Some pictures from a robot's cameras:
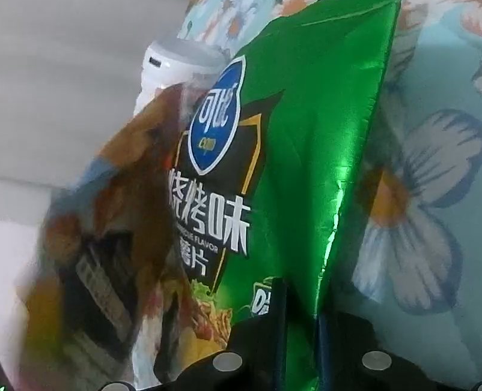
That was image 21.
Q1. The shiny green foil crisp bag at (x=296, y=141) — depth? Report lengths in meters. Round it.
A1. Roughly 0.11 m

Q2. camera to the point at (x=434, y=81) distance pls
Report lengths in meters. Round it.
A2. Roughly 0.09 m

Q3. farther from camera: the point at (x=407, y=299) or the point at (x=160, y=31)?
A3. The point at (x=160, y=31)

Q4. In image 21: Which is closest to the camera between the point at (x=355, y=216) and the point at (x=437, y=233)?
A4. The point at (x=437, y=233)

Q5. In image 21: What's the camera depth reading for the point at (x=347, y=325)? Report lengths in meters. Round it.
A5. Roughly 0.09 m

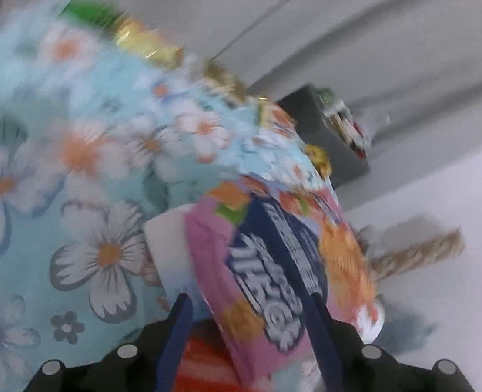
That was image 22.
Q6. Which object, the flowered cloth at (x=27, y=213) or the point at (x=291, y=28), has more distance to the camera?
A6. The point at (x=291, y=28)

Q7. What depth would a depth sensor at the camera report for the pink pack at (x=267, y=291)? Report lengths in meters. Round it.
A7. Roughly 0.16 m

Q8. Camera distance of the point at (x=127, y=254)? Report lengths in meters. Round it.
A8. Roughly 0.15 m

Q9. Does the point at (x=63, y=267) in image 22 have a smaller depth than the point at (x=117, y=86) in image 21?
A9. Yes

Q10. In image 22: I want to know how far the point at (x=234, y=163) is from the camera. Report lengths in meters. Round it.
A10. Roughly 0.28 m

